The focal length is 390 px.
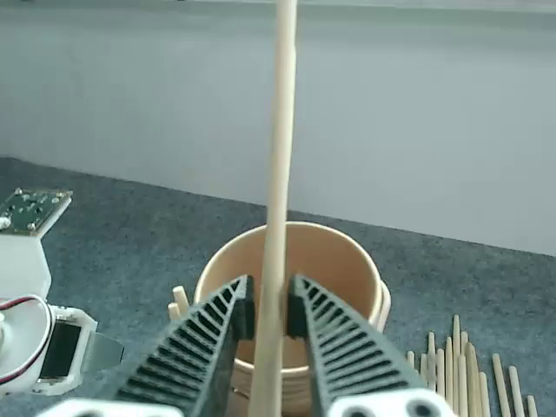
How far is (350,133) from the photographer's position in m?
0.432

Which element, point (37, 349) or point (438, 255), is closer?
point (37, 349)

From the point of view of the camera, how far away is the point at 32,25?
495mm

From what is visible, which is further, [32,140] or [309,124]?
[32,140]

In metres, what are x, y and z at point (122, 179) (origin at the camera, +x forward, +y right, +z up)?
(0.563, -0.237, 0.043)

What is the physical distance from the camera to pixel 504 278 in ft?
1.294

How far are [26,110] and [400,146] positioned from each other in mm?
543

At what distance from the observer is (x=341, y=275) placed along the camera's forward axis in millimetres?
200

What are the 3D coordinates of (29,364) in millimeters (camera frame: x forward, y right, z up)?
(189, -125, -75)

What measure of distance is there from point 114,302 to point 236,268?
23.9 cm

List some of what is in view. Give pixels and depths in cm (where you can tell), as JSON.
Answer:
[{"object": "pale wall", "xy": [417, 112], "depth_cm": 39.5}, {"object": "upright chopstick", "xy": [275, 199]}, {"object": "cup", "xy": [327, 261], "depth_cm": 20.4}]

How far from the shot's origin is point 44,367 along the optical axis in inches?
7.77

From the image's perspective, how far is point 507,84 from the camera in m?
0.353

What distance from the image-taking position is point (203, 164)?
52.7 cm

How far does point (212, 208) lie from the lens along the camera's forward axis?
0.501m

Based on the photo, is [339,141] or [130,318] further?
[339,141]

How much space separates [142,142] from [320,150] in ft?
0.833

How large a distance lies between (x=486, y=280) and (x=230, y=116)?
0.332 m
